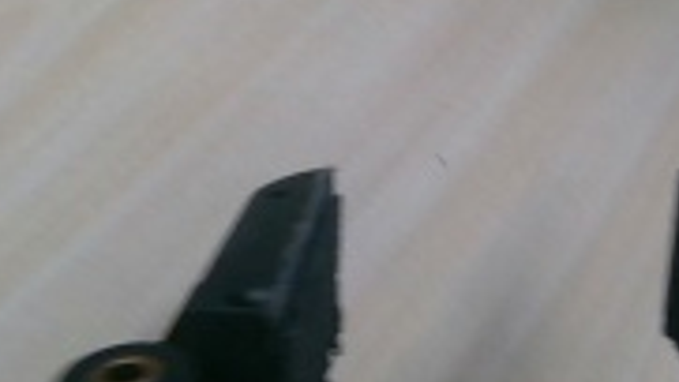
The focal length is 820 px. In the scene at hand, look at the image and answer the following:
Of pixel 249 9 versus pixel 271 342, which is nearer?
pixel 271 342

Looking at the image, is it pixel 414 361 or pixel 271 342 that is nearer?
pixel 271 342

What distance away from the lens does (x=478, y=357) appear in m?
0.151

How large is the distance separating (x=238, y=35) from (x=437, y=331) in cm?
8.3

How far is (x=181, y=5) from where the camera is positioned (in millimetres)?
193

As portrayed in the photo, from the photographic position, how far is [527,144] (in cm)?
17.6

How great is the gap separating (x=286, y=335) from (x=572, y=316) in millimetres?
96

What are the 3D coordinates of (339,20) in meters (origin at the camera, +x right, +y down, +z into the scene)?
(0.000, -0.040, 0.193)

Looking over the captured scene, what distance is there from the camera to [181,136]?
174 millimetres

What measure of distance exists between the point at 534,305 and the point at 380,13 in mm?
80

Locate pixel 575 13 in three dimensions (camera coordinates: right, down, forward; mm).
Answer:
(59, -44, 197)

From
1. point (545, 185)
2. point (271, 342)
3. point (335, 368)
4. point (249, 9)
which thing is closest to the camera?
point (271, 342)

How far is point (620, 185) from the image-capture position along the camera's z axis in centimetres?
17.1

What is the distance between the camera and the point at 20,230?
16.2 centimetres

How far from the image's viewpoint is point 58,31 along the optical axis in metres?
0.188

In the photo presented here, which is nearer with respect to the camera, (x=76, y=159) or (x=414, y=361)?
(x=414, y=361)

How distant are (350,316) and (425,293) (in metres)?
0.015

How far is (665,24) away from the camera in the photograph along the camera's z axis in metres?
0.197

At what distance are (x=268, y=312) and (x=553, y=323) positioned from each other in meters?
0.096

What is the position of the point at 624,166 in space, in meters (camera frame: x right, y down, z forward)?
(0.063, -0.005, 0.174)

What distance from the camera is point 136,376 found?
7.2cm

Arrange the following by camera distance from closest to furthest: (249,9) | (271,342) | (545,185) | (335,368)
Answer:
(271,342) < (335,368) < (545,185) < (249,9)

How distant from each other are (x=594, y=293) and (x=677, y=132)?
1.88 inches
